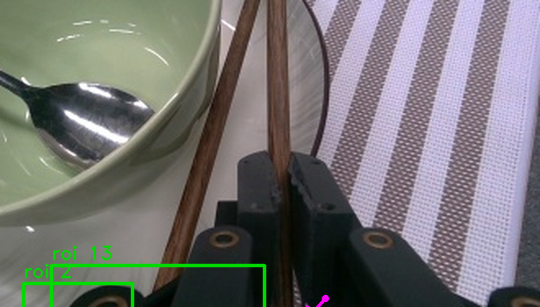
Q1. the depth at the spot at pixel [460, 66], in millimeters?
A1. 171 mm

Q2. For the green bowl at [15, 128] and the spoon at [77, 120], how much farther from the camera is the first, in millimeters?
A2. 24 mm

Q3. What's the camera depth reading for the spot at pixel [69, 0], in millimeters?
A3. 149 mm

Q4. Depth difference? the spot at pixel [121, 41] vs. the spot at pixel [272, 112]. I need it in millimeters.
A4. 57 mm

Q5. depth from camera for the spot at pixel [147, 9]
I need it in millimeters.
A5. 148 mm

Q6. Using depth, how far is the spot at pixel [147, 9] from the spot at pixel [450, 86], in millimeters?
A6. 138 mm

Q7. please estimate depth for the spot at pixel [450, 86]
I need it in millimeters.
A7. 167 mm

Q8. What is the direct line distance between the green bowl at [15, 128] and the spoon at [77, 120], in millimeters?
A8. 48 mm

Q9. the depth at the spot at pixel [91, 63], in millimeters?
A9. 158 mm

